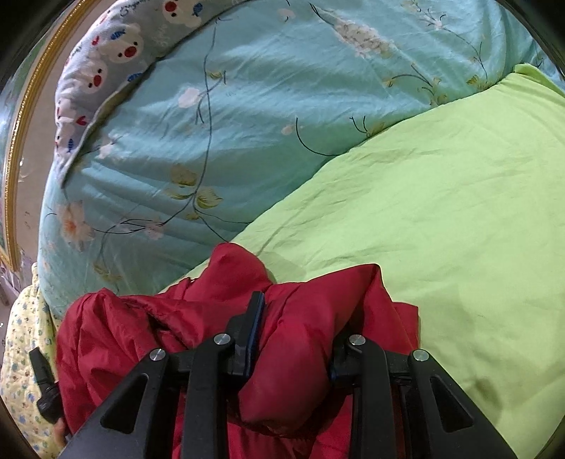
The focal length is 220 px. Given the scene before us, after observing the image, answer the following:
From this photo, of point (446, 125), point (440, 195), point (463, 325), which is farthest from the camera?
point (446, 125)

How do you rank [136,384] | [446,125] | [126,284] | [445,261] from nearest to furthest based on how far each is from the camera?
[136,384] → [445,261] → [446,125] → [126,284]

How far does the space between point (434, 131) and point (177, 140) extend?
0.32 meters

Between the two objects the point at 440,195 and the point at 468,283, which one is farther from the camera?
the point at 440,195

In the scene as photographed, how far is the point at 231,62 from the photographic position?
19.5 centimetres

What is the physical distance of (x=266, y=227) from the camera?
275mm

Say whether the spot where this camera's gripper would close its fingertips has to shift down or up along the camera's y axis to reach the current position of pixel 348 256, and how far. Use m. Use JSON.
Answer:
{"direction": "up", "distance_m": 0.022}

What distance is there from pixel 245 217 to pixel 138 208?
16.3 centimetres

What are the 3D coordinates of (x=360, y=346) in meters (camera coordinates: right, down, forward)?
(0.029, 0.042, 0.075)

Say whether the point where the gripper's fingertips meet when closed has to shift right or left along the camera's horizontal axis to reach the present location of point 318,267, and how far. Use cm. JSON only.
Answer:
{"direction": "right", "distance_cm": 3.1}

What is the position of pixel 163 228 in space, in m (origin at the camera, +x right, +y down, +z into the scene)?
(-0.185, -0.018, 0.290)

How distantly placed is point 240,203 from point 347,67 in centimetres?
23.2

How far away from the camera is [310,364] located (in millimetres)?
71

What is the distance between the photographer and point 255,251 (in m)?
0.28

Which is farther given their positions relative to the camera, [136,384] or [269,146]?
[269,146]

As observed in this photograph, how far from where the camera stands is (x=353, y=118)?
229mm

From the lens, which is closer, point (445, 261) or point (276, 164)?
point (445, 261)

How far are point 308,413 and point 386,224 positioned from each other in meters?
0.17

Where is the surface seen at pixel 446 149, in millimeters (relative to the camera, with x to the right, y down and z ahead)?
(180, -103, 178)

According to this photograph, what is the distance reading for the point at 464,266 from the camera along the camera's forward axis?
0.12m

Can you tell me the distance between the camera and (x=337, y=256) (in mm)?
205

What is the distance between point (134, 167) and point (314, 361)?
0.997ft

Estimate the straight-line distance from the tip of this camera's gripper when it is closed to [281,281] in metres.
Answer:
0.10

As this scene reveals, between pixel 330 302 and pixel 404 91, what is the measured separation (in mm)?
297

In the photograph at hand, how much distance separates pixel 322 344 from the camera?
0.08 meters

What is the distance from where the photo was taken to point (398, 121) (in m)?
0.23

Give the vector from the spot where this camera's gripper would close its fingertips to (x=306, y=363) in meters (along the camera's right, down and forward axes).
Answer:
(0.006, 0.008, -0.059)
